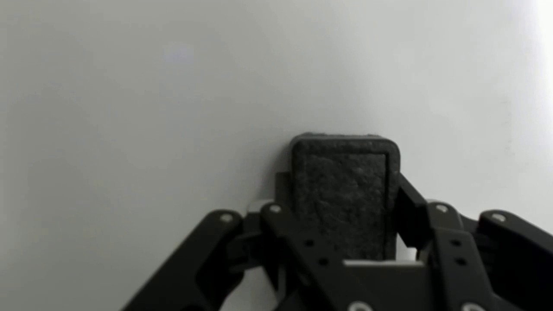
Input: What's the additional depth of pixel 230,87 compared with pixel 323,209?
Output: 1.2 inches
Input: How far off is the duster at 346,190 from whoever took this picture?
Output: 5.8 inches
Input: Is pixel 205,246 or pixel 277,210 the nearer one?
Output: Pixel 205,246
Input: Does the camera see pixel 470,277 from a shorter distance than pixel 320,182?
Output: Yes
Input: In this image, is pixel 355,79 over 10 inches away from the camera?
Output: No
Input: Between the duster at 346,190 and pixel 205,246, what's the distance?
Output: 2.9 inches
